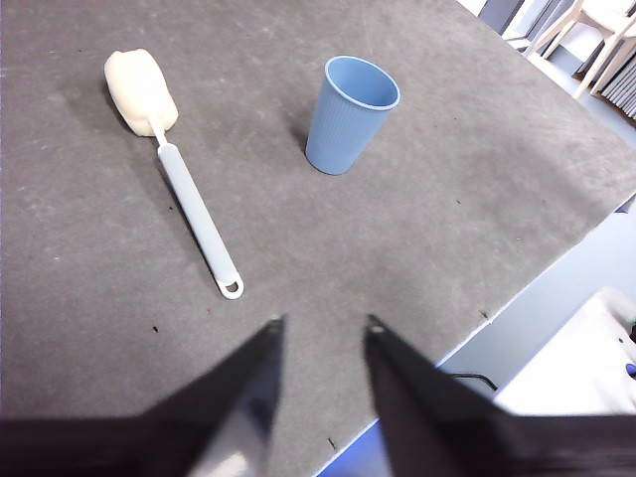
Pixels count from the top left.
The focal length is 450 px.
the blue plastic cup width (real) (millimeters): 68
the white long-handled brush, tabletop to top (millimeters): 56
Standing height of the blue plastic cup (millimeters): 108
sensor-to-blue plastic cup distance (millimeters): 509
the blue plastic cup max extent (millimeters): 124
